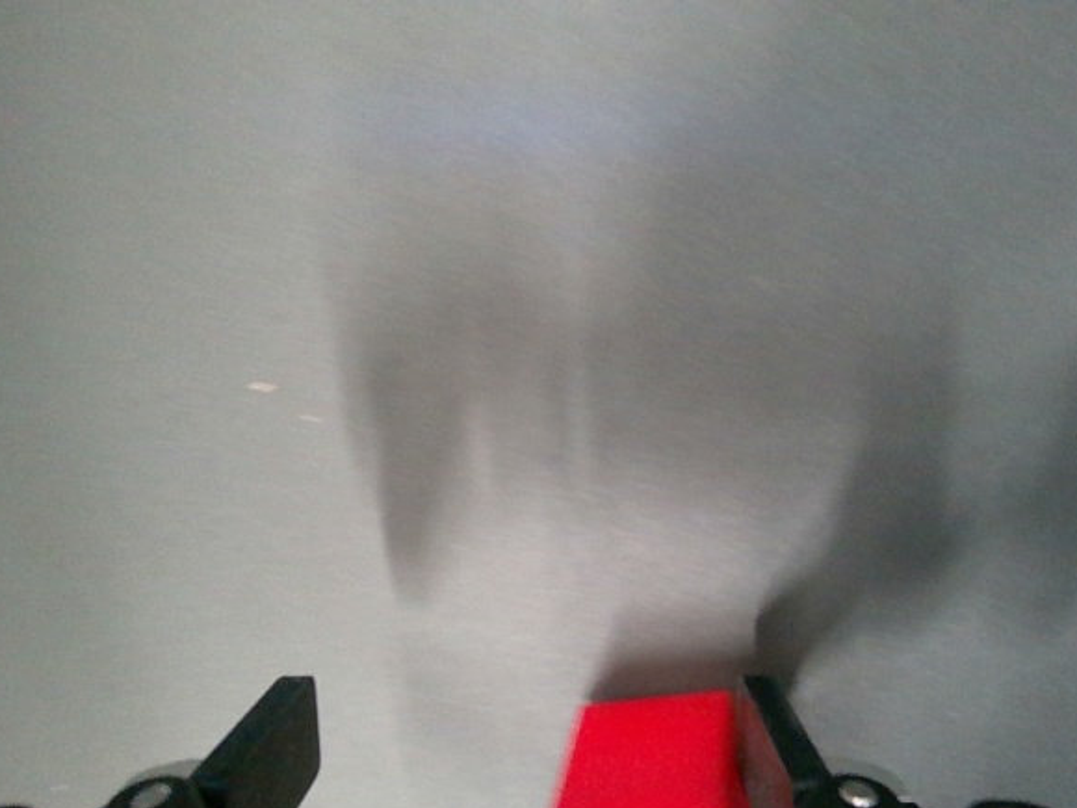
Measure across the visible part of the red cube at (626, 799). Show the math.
Physical span: about 3.5 cm
Edge pixels: (555, 807), (741, 787)
Apparent span = sqrt((741 - 555)^2 + (807 - 787)^2) = 187 px
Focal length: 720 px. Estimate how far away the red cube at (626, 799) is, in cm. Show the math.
Depth = focal length * physical span / apparent span = 720 * 3.5 / 187 = 13.5 cm
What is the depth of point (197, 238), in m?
0.148
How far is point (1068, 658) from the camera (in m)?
0.135
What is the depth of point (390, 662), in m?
0.176
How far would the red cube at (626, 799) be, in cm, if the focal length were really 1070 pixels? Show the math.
Depth = focal length * physical span / apparent span = 1070 * 3.5 / 187 = 20.0 cm
